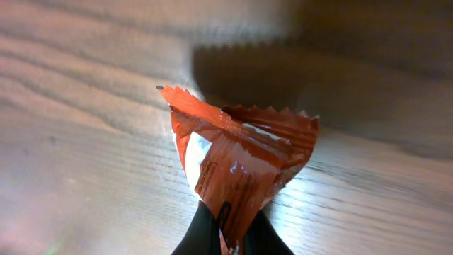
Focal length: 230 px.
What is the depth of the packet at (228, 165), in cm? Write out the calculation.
True size: about 3.9 cm
Edges: (218, 222), (240, 105)
Apparent size = sqrt((240 - 218)^2 + (222 - 105)^2) = 119 px
Depth = focal length * true size / apparent size = 230 * 3.9 / 119 = 7.5 cm
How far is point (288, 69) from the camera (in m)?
0.077
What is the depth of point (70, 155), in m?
0.145
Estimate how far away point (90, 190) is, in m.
0.159
